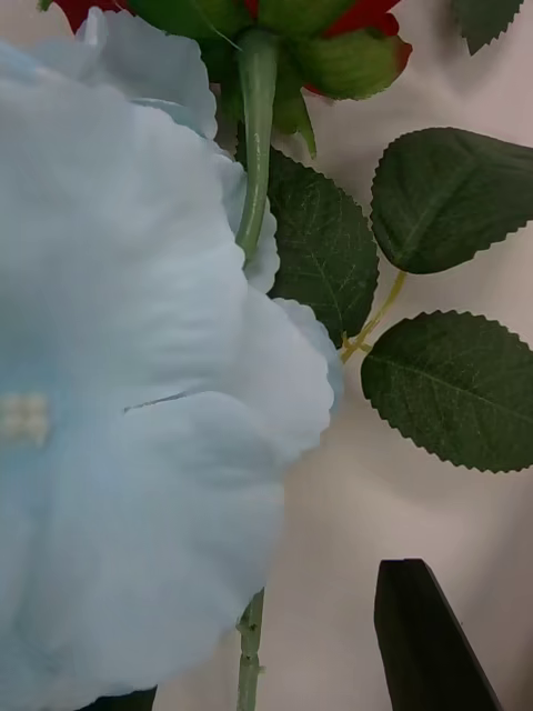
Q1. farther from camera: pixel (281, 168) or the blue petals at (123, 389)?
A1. Pixel (281, 168).

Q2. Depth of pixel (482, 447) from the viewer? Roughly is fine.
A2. 10 centimeters.

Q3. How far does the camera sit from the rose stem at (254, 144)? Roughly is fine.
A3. 9 centimeters.

